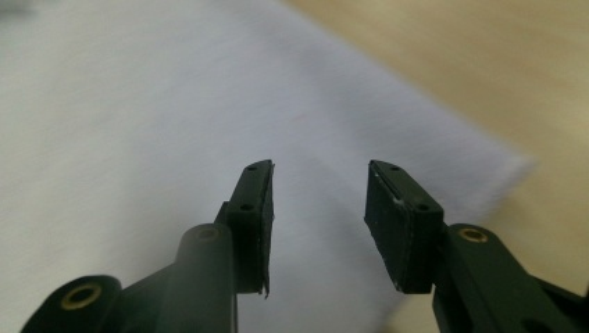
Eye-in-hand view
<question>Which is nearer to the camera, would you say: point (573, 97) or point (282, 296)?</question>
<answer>Point (282, 296)</answer>
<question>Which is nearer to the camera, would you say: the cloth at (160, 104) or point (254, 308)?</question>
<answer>Point (254, 308)</answer>
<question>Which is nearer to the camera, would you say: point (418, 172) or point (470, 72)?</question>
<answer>Point (418, 172)</answer>
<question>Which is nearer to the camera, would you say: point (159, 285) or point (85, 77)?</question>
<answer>Point (159, 285)</answer>
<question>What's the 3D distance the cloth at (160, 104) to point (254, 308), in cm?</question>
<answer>14.6 cm</answer>
